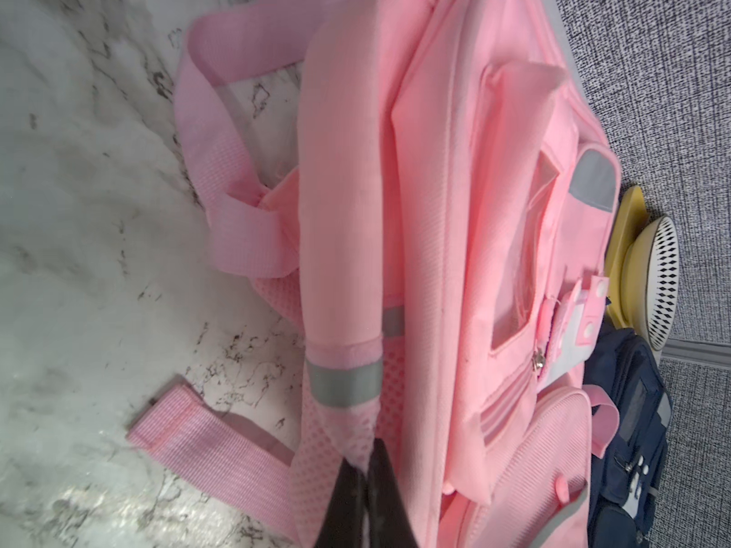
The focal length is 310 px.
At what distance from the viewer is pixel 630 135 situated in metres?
0.453

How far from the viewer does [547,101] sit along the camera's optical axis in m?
0.120

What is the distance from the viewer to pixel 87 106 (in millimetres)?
109

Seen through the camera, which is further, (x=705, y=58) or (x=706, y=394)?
(x=706, y=394)

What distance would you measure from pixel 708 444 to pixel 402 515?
37.68 inches

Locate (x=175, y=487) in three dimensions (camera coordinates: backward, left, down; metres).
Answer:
(-0.133, 0.085, 0.089)

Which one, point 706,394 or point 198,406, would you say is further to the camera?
point 706,394

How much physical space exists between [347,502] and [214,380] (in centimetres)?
10.0

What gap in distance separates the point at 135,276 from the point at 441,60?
13.2cm

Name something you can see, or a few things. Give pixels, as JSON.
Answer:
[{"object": "shoulder strap", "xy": [338, 427]}]

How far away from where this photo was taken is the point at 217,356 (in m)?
0.141

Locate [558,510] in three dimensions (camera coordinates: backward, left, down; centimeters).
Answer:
(-23.8, -14.7, 16.9)

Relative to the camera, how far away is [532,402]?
0.668 ft

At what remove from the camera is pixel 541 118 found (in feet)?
0.398

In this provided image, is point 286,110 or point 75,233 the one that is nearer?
point 75,233

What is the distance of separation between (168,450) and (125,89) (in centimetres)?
14.0

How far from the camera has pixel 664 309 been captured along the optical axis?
559 mm

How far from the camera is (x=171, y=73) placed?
0.410ft
